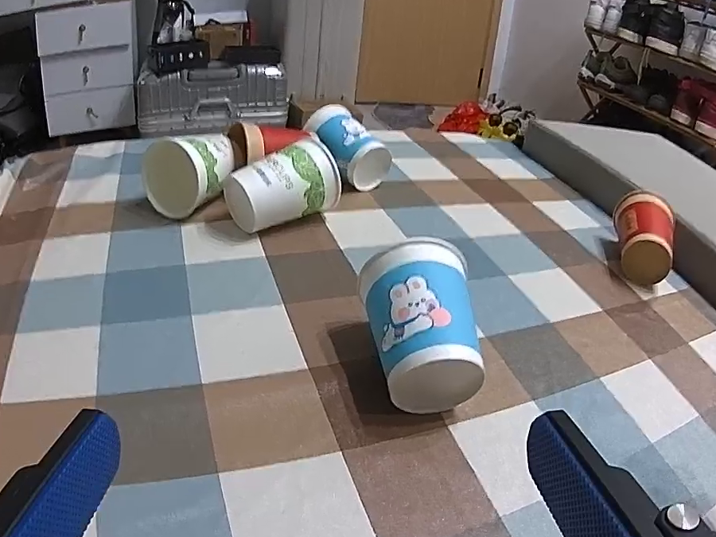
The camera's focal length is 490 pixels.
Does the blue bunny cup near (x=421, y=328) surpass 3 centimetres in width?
yep
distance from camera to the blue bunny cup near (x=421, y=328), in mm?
approx. 248 millimetres
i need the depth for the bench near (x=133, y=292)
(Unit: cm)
approx. 33.5 centimetres
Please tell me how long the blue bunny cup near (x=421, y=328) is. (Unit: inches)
approx. 4.0 inches
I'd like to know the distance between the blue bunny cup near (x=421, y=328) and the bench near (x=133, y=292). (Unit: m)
approx. 0.207 metres
